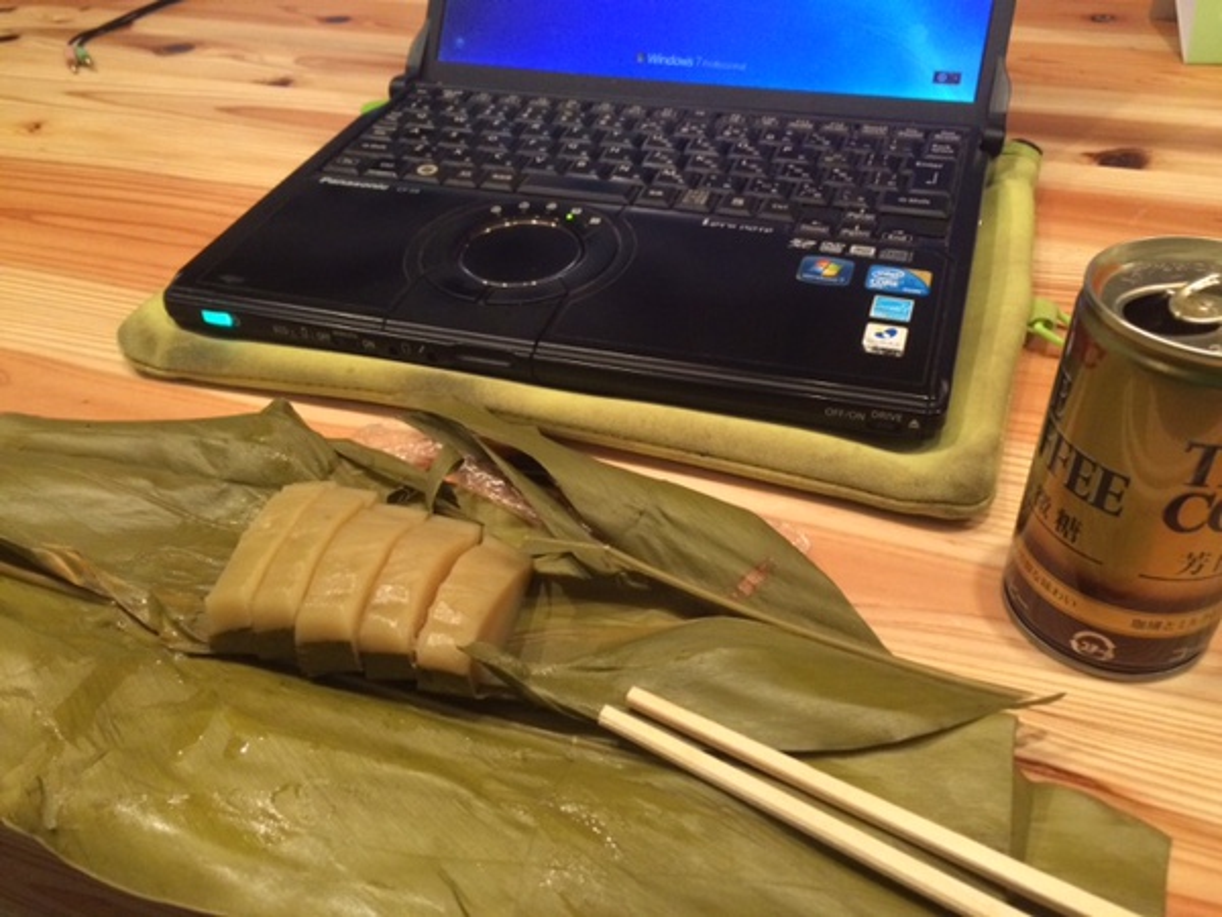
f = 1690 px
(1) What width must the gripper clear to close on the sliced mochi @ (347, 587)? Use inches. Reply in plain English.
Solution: Around 0.7 in across.
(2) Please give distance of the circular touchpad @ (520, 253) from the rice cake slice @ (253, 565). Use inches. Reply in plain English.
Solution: Straight line: 7.6 in.
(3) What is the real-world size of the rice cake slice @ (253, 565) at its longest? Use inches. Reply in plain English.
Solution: That's around 2.3 in.
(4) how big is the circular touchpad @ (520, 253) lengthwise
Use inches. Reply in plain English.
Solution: My estimate is 1.8 in.
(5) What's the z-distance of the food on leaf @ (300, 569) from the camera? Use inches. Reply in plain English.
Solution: Somewhere near 20.4 in.
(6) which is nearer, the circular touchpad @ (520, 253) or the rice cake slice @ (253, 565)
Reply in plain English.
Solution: The rice cake slice, I think.
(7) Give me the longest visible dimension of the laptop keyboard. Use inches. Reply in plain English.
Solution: It measures roughly 10.0 in.
